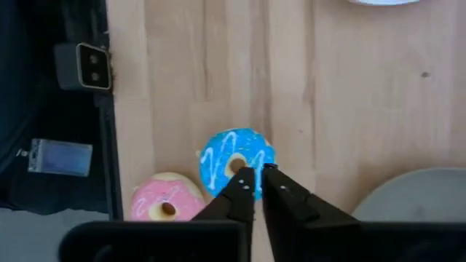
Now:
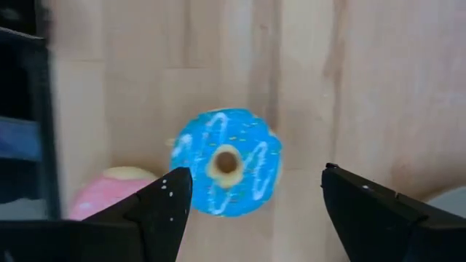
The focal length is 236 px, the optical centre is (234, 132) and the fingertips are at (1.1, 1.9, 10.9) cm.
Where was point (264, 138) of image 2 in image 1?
[262, 147]
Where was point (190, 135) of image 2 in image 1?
[211, 148]
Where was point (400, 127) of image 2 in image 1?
[362, 134]
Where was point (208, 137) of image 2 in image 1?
[224, 149]
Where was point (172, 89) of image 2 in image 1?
[197, 116]
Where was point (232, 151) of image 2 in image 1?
[241, 158]
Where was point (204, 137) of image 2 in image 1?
[222, 149]
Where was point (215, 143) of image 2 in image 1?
[229, 153]
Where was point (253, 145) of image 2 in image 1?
[255, 152]
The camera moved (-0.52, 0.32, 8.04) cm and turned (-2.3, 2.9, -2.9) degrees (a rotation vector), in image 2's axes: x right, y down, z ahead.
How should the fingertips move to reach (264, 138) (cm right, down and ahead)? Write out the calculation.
Match in image 1: (262, 147)
Lens distortion: small
Without the rotation = (262, 147) rotated by (2.3, -2.9, 2.9) degrees = (249, 139)
Parallax in x = 249 - 264 = -15 px
Pixels from centre = 249 - 234 = 15 px
Depth = (focal length × move right - pixels from centre × move ahead) / parallax = (236 × (-0.52) - 15 × 8.04) / (-15) = (-122.72 - 120.6) / (-15) = -243.32 / (-15) = 16.2 cm
Right of the camera = (x - centre x) × depth / focal length = (264 - 234) × 16.2 / 236 = 2.1 cm
Down from the camera = (y - centre y) × depth / focal length = (138 - 132) × 16.2 / 236 = 0.4 cm
From the fingertips = (right, down, depth) - fingertips = (2.1, 0.4, 16.2) - (1.1, 1.9, 10.9) = (1.0, -1.5, 5.3) cm
Between the fingers? no
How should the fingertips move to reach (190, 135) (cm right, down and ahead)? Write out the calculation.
Match in image 1: (211, 148)
Lens distortion: small
Without the rotation = (211, 148) rotated by (2.3, -2.9, 2.9) degrees = (198, 137)
Parallax in x = 198 - 190 = 8 px, too small to triangulate
Estimated depth ≈ 16.5 cm
Right of the camera = (x - centre x) × depth / focal length = (190 - 234) × 16.5 / 236 = -3.1 cm
Down from the camera = (y - centre y) × depth / focal length = (135 - 132) × 16.5 / 236 = 0.2 cm
From the fingertips = (right, down, depth) - fingertips = (-3.1, 0.2, 16.5) - (1.1, 1.9, 10.9) = (-4.2, -1.7, 5.6) cm
Between the fingers? no
